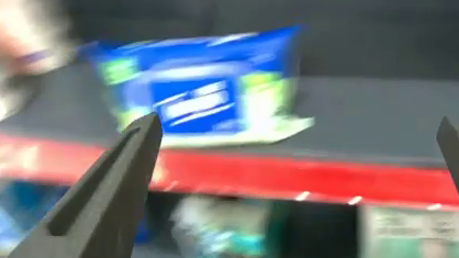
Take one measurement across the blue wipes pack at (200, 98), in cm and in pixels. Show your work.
Real size ≈ 10.3 cm
Endpoints: (195, 38), (204, 145)
Size in the image = √((204 − 195)² + (145 − 38)²) = 107 px
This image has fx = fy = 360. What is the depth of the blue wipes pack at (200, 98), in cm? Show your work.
Distance from the camera = focal length × real size / size in the image = 360 × 10.3 / 107 = 34.7 cm
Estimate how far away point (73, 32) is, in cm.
57.6
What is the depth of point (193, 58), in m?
0.334
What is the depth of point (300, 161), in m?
0.355
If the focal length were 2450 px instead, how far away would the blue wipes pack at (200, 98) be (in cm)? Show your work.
Distance from the camera = focal length × real size / size in the image = 2450 × 10.3 / 107 = 235.8 cm
